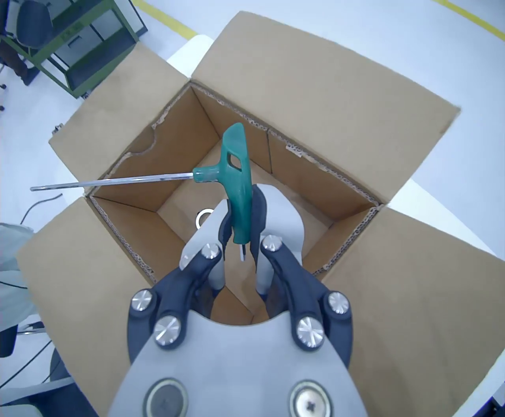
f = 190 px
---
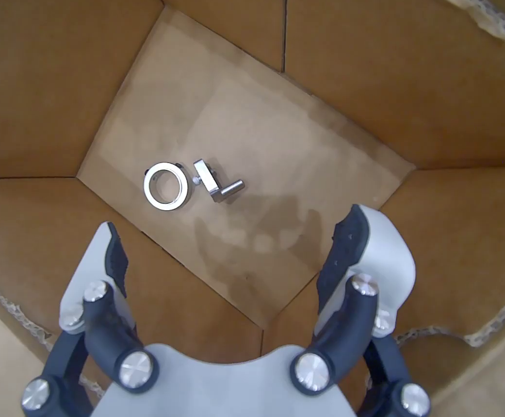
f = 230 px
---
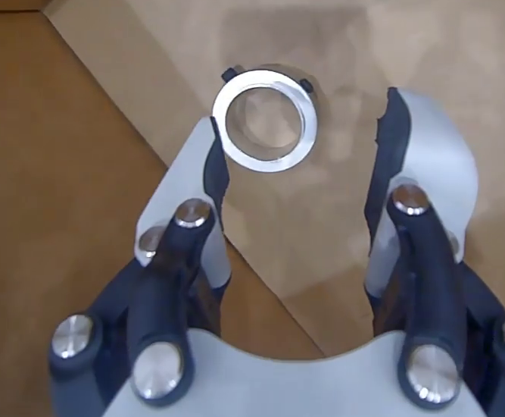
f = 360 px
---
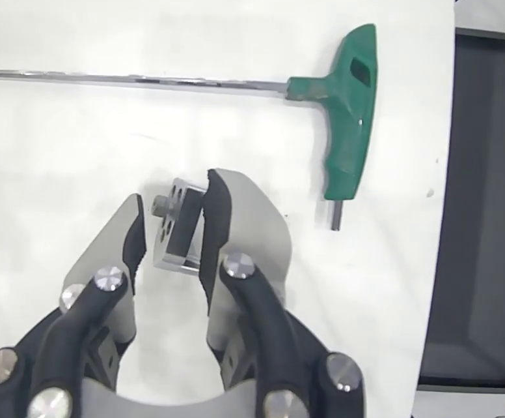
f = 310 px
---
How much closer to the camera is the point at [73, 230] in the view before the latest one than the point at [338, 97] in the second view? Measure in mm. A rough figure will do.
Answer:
29
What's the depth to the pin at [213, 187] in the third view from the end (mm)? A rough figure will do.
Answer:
218
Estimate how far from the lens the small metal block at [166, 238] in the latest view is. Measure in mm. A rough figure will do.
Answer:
133
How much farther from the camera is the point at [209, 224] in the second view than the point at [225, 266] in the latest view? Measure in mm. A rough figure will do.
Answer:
159
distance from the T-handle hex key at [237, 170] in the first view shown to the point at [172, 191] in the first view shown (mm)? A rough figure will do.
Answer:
326
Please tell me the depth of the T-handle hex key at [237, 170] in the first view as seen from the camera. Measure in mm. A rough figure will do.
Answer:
118
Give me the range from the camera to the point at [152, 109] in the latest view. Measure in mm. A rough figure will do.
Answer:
144
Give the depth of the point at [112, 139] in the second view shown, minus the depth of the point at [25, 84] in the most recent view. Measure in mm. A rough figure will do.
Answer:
114
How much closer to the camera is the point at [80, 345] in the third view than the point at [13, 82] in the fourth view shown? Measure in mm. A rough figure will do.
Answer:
54
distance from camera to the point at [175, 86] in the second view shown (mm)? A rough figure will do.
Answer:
229
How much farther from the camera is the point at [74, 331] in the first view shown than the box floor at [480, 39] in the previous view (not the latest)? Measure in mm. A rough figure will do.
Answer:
64
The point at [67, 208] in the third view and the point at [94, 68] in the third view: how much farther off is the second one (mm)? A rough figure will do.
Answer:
25
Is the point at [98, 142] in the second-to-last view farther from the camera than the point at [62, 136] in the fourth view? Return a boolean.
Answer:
true
